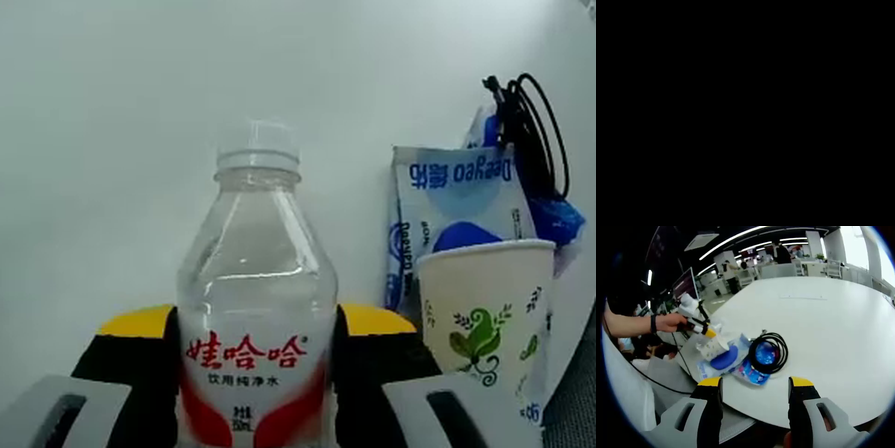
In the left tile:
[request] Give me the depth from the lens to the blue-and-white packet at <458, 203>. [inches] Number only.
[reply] 7.5
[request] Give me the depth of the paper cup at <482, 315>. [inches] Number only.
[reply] 4.3
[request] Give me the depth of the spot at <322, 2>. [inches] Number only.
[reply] 10.5
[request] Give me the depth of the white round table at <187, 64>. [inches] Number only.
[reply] 8.1
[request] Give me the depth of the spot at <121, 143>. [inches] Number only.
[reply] 6.9
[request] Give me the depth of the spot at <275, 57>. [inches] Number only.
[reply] 8.8
